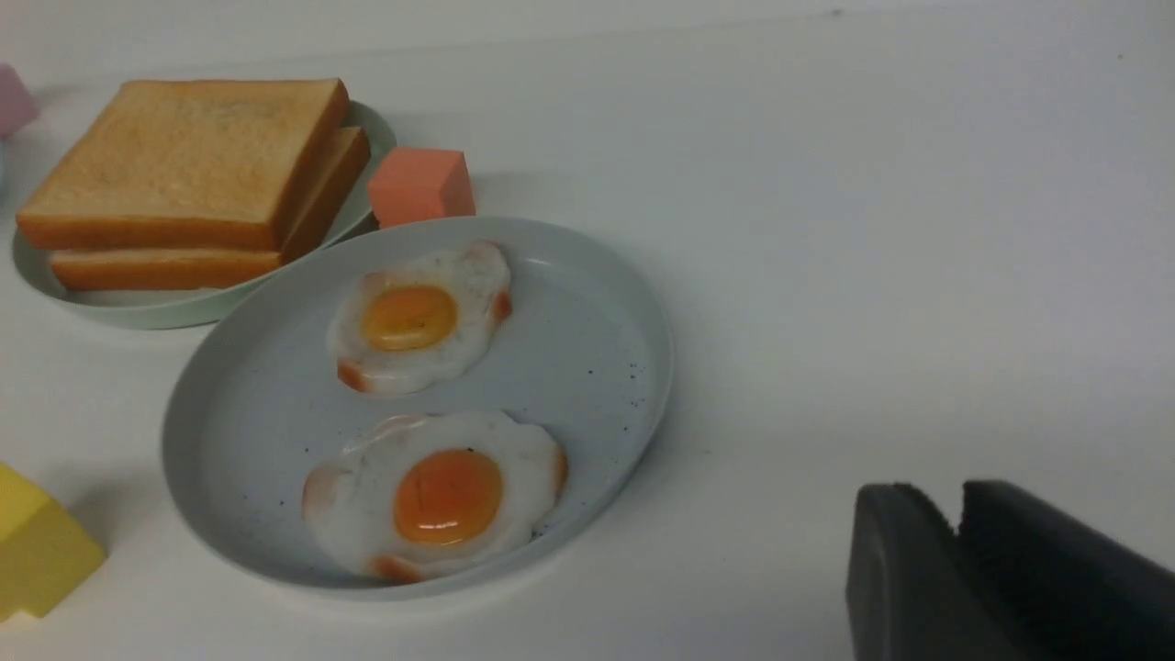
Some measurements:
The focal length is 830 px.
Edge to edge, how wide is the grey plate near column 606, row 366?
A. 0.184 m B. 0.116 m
A. 0.184 m
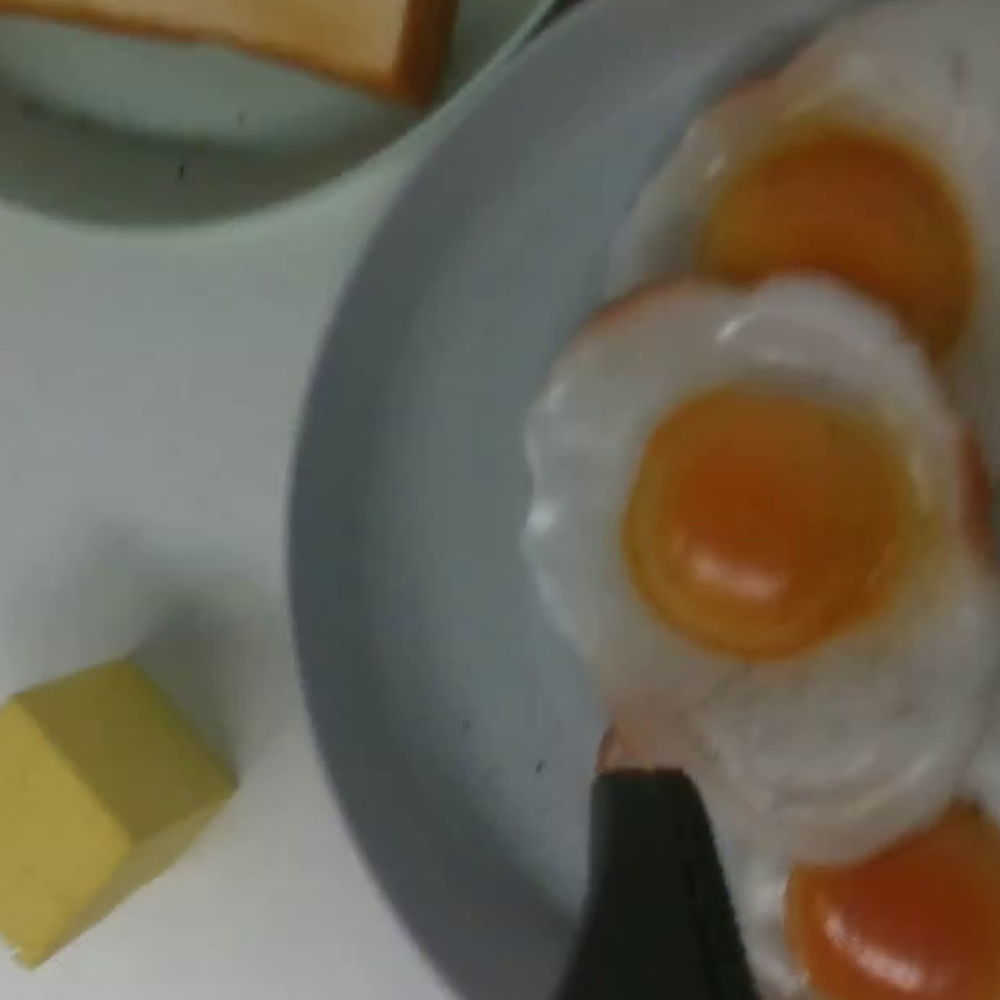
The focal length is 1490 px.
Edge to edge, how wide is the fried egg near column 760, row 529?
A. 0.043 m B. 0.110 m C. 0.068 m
C. 0.068 m
